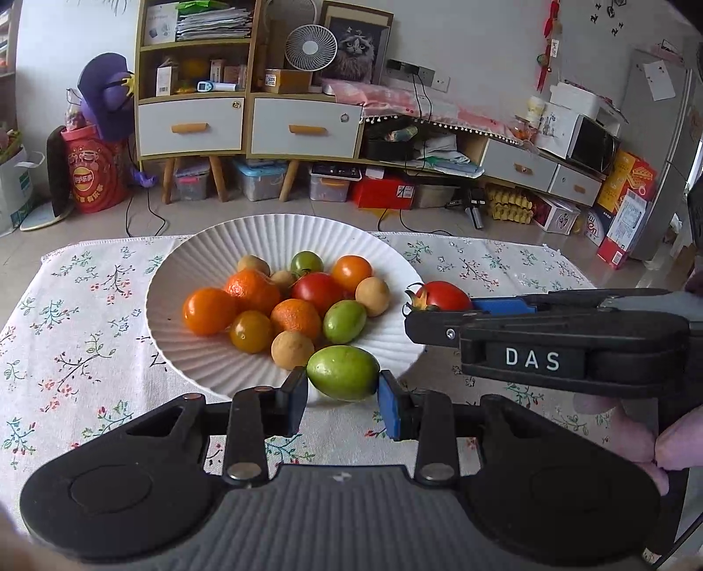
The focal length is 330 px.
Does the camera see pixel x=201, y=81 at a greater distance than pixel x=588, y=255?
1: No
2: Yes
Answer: 1
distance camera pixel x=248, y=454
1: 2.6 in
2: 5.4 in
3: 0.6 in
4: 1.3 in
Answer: 1
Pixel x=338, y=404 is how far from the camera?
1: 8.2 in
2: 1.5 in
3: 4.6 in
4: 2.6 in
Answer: 1
